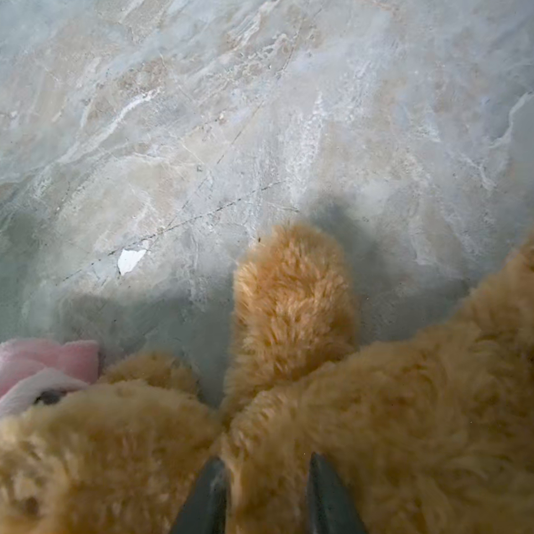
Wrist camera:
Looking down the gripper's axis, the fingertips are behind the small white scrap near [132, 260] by 14.4 centimetres.
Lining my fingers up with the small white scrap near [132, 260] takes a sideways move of 7.8 centimetres left.
